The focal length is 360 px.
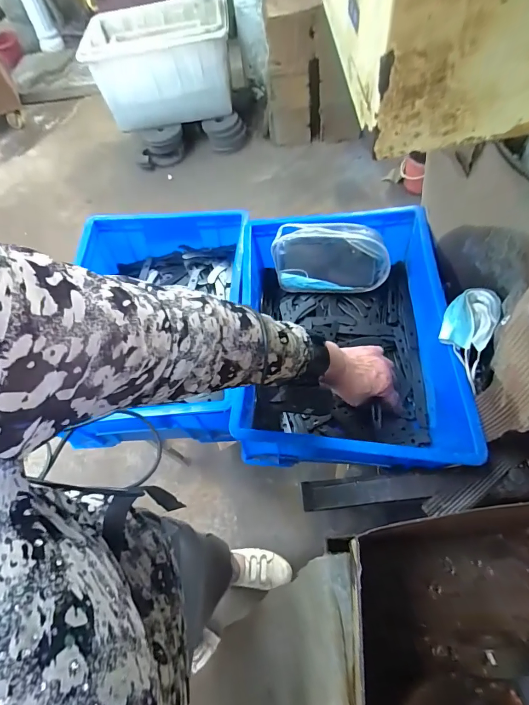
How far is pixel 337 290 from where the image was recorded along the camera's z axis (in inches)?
26.16

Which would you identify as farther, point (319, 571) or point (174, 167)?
point (174, 167)

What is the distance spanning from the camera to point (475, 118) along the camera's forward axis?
251 mm

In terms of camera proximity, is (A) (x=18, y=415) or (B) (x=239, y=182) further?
(B) (x=239, y=182)

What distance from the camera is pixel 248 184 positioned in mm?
2015

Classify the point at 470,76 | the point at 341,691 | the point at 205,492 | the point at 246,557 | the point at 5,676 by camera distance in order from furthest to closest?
the point at 205,492
the point at 246,557
the point at 341,691
the point at 470,76
the point at 5,676

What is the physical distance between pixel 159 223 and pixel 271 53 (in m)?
1.65

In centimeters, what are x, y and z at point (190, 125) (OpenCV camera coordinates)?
(-39.9, -122.8, 194.5)

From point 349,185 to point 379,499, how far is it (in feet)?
5.86

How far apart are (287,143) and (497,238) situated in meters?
2.01

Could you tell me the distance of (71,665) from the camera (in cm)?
13.8

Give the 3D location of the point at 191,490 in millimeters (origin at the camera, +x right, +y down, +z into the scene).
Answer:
(-237, 449, 1169)

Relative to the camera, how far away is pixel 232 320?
30.5cm

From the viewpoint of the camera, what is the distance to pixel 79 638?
0.478 feet

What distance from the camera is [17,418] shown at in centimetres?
15.1

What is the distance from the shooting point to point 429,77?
0.738 ft

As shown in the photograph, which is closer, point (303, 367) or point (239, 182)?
point (303, 367)

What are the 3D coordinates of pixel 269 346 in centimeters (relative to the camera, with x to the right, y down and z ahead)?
(0.5, -0.6, 34.0)

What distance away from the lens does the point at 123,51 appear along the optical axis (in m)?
1.77

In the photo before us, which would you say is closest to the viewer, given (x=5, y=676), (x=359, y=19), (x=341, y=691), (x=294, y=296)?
(x=5, y=676)

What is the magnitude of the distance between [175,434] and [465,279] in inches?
19.22

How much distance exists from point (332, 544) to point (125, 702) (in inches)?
12.45

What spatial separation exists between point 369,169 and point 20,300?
1.98m
